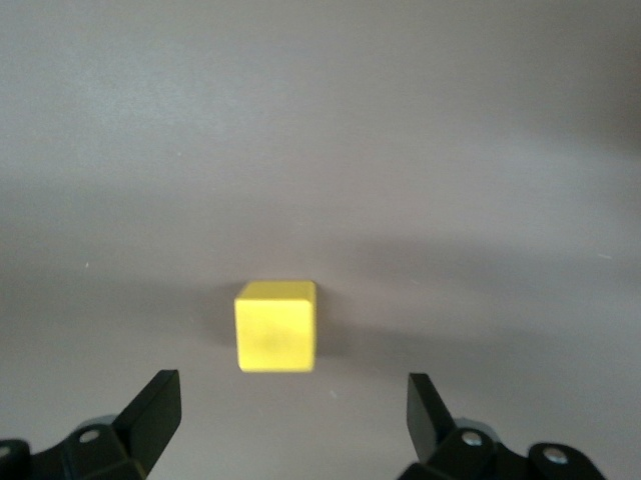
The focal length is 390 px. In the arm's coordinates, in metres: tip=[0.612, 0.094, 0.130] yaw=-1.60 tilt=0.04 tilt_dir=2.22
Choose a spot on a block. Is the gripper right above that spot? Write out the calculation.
Block: at (275, 325)
Spot straight below the gripper: (309, 316)
Error right in the picture ≈ -0.022 m
Error up in the picture ≈ -0.007 m
Picture right, in the arm's axes = (cos(yaw), sin(yaw)) = (cos(-1.60), sin(-1.60)) = (-0.029, -1.000)
Picture up, in the arm's axes = (-sin(yaw), cos(yaw)) = (1.000, -0.029)
Move = error right × picture right + error up × picture up = -0.022 × (-0.029, -1.000) + (-0.007) × (1.000, -0.029) = (-0.006, 0.022) m
New position = tip + move = (0.612, 0.094) + (-0.006, 0.022) = (0.606, 0.116) m
Length of the move = √((-0.006)² + 0.022²) = 0.023 m
Lined up (within 0.02 m)? 0.023 ≥ 0.02, so no
